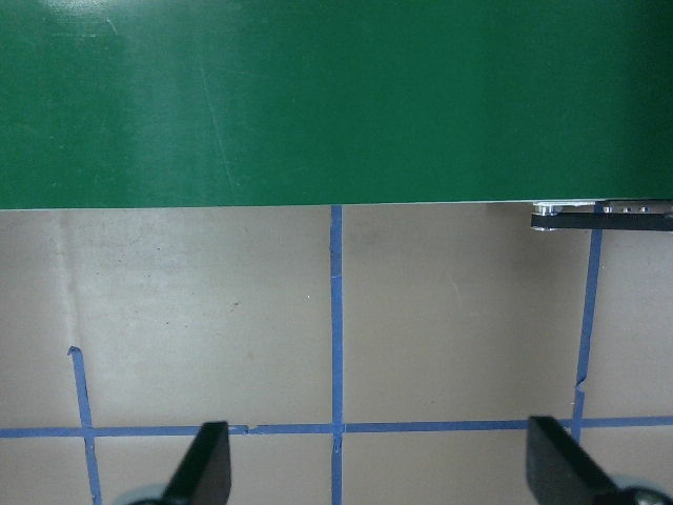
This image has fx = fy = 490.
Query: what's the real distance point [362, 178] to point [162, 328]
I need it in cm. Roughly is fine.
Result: 24 centimetres
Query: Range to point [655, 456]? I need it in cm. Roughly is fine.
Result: 49 centimetres
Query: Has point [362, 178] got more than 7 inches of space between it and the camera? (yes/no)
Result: yes
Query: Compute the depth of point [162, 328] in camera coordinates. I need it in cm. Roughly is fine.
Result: 46 centimetres
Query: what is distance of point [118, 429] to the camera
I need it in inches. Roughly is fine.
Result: 19 inches
